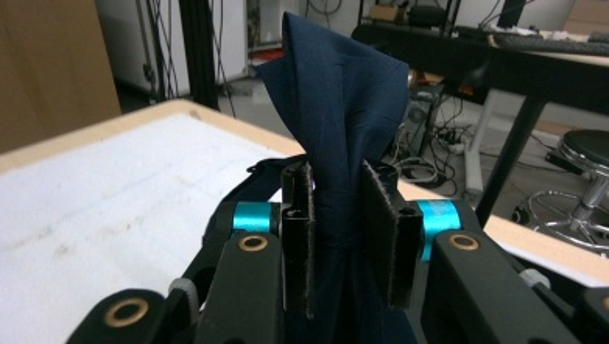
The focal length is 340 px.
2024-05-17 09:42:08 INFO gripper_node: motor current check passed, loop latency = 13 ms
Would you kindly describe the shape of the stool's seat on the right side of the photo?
The stool's seat is round.

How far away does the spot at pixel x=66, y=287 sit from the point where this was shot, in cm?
approx. 26.4 cm

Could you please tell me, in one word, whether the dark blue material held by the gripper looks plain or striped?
Plain

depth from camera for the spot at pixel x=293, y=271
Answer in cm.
approx. 7.6 cm

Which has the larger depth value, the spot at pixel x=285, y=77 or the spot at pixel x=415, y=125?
the spot at pixel x=415, y=125

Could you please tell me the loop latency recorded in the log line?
13 ms

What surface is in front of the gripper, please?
A white tabletop with a light wooden edge

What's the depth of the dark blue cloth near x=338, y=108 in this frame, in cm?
approx. 10.0 cm

